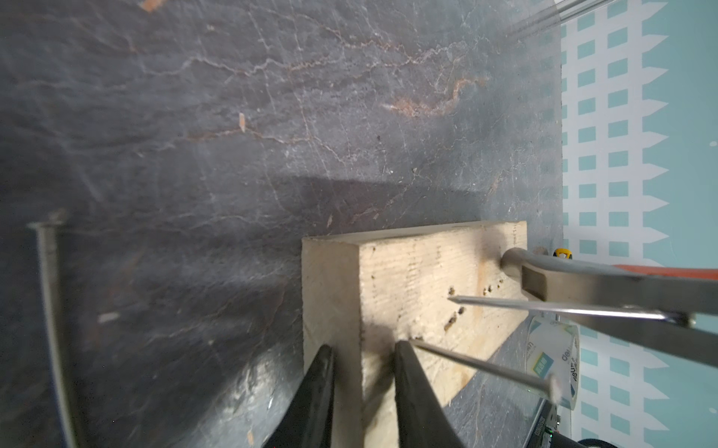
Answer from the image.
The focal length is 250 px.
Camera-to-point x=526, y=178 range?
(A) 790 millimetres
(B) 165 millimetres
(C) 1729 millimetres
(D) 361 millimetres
(D)
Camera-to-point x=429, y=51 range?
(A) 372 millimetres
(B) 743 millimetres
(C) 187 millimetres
(C)
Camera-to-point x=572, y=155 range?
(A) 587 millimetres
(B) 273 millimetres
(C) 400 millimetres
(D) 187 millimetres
(A)
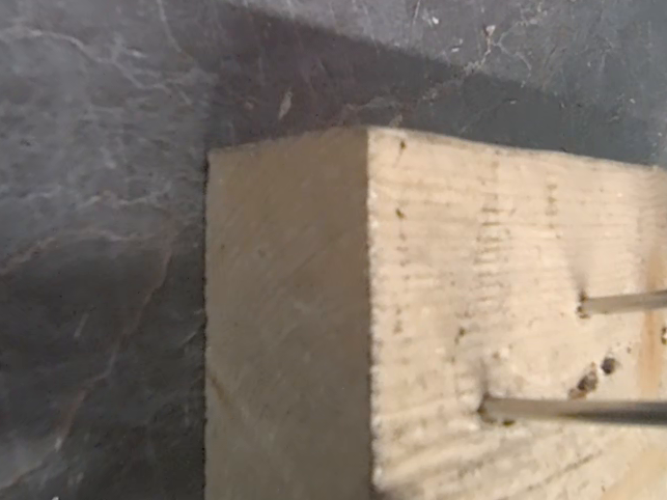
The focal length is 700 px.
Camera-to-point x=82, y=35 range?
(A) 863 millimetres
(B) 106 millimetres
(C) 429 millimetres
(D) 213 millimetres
(B)
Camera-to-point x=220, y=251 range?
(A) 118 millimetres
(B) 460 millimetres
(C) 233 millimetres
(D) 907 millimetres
(A)
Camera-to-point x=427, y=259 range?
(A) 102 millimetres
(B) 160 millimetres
(A)
